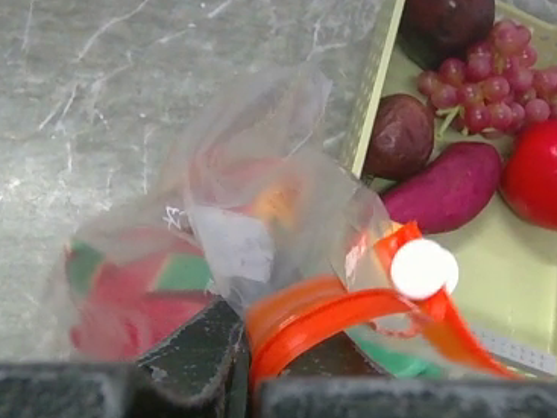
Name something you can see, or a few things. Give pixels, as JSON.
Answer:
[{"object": "white slider", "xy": [424, 269]}, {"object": "pink-red dragon fruit", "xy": [134, 298]}]

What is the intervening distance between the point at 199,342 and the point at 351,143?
31.4 centimetres

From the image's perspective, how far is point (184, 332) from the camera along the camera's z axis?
0.096 metres

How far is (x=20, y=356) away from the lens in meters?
0.336

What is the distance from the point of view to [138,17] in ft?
1.399

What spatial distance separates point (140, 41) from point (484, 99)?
9.64 inches

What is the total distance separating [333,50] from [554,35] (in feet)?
0.589

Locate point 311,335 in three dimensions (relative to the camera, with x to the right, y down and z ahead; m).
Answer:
(0.005, 0.020, 0.093)

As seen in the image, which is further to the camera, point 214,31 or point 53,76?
point 214,31

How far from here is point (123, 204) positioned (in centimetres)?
37.9

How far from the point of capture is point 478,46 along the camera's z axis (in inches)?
16.34

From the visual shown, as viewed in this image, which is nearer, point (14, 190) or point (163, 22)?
point (14, 190)

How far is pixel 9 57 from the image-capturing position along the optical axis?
0.391 meters

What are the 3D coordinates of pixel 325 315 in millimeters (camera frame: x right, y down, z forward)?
(8, 18, 102)

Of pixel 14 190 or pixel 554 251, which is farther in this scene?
pixel 554 251

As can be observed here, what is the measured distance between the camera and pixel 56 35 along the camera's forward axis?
405mm

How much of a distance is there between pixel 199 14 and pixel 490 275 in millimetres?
288

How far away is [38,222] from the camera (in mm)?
362
